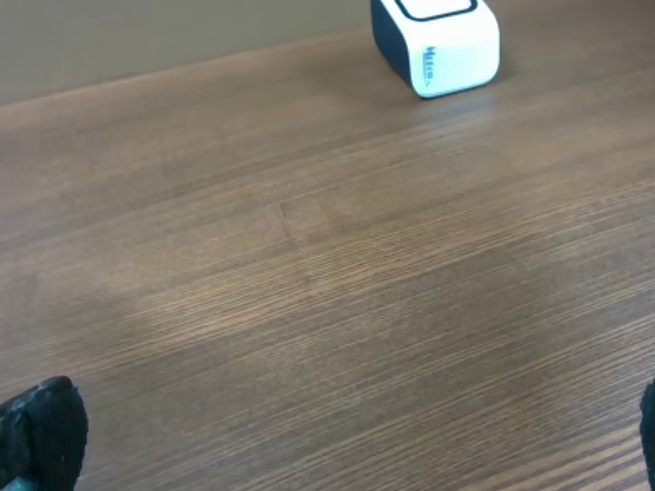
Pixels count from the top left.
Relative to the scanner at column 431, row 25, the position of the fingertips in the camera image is lower.
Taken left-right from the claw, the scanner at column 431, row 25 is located 5.6 cm to the right.
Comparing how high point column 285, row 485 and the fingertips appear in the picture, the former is lower.
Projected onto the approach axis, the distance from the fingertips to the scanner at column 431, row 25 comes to 41.9 cm.
